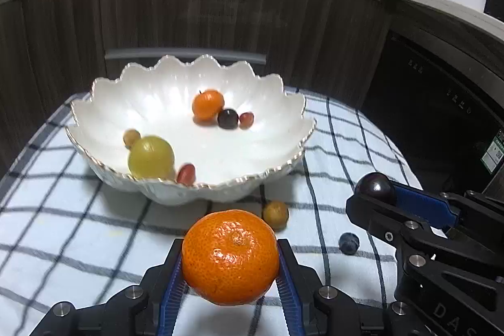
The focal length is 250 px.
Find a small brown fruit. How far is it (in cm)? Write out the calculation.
Location: (276, 215)
Edge pixels: (265, 203), (286, 224)
Size in the image = √((286 - 265)² + (224 - 203)²) = 30 px
Actual size ≈ 2.8 cm
Distance from the camera = focal length · actual size / size in the image = 250 · 2.8 / 30 = 23.3 cm
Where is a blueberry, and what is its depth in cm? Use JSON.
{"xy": [348, 243], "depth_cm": 21.7}
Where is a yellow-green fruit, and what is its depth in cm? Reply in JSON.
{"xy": [151, 157], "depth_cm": 22.8}
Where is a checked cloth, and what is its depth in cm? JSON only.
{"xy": [50, 231], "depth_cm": 20.2}
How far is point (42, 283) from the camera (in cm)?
16.4
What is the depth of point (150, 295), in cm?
7.4
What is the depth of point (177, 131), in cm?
32.4
